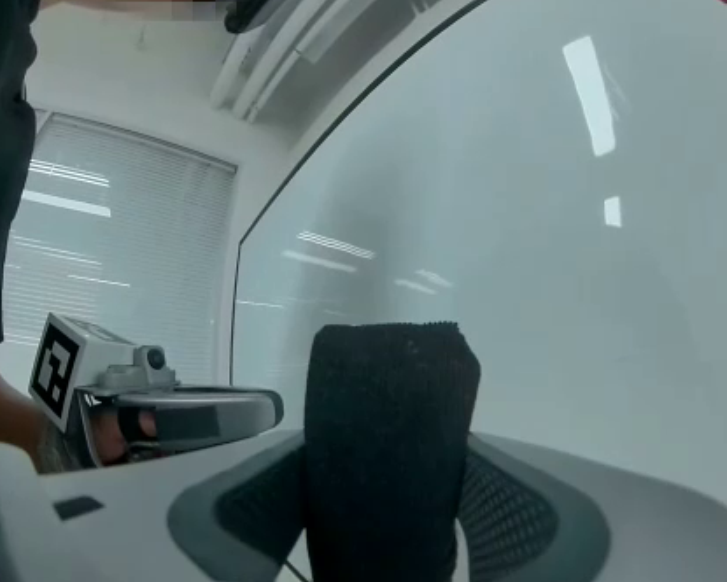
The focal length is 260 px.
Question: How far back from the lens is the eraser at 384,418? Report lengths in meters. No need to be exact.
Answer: 0.08

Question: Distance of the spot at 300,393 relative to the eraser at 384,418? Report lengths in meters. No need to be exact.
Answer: 0.41

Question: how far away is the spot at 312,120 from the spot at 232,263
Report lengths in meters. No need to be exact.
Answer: 1.01

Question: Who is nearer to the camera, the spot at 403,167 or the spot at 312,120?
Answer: spot at 403,167

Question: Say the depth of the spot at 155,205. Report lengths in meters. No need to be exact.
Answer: 1.09

